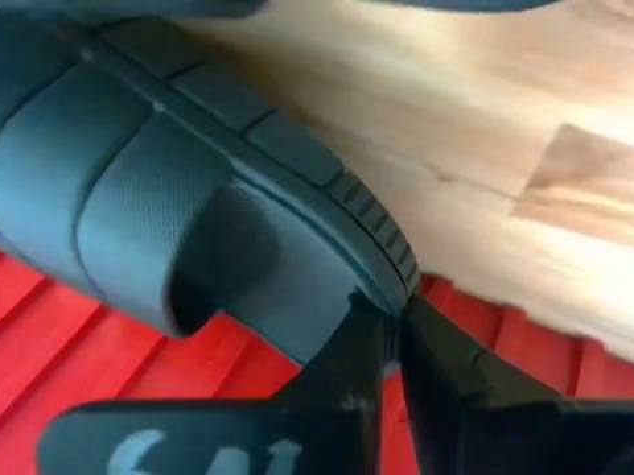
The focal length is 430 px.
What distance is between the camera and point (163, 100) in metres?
0.10

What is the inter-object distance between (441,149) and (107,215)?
88 millimetres

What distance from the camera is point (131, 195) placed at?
0.311 ft

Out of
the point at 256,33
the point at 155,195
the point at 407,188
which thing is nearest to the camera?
the point at 155,195

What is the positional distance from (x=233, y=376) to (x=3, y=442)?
7.6 centimetres

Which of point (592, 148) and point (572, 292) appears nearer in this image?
point (592, 148)

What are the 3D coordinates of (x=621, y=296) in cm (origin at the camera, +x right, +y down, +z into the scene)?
(10.1, 1.9, 13.2)

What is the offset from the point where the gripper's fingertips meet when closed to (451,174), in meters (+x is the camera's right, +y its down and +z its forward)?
(0.021, -0.040, 0.021)

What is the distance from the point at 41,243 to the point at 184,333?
40 mm

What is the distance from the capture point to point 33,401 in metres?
0.16

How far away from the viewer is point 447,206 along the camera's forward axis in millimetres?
142

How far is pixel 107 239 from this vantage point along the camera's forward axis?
3.78 inches

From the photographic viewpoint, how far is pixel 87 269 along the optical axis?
0.10 m

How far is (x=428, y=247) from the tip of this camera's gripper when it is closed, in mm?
68

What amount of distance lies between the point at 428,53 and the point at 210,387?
0.13 metres

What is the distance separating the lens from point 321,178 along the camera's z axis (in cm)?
9.8

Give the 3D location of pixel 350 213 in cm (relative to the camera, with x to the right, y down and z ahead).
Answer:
(0.8, -0.6, 9.8)

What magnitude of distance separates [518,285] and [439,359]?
0.349 feet

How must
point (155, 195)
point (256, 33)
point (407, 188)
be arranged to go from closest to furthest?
point (155, 195) < point (256, 33) < point (407, 188)

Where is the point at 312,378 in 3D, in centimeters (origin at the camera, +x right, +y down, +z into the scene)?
(-0.1, 2.1, 6.5)

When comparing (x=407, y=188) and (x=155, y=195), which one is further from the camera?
(x=407, y=188)

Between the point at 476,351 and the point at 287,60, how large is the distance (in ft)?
0.32

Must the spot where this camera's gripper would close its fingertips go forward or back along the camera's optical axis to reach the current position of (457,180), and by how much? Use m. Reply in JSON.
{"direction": "forward", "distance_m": 0.021}

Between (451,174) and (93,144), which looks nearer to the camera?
(93,144)

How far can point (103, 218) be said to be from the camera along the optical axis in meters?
0.10

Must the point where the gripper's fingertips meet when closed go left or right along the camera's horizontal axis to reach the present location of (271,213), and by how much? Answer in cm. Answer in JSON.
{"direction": "left", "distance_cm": 3.1}

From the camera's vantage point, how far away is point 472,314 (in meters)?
0.17
